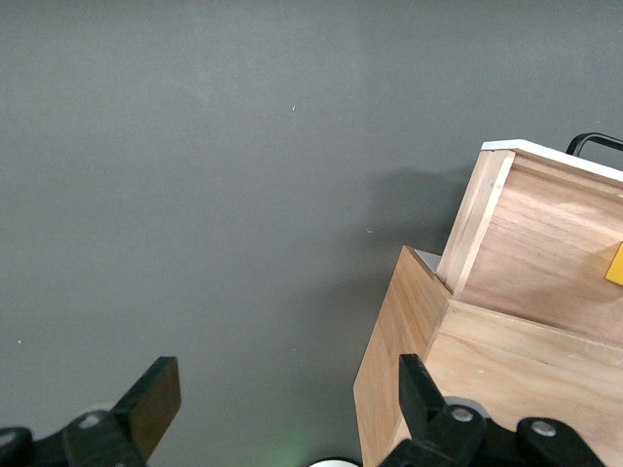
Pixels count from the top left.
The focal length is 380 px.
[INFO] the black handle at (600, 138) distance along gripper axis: 0.233 m.
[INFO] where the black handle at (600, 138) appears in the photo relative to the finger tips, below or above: Above.
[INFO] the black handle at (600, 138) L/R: Right.
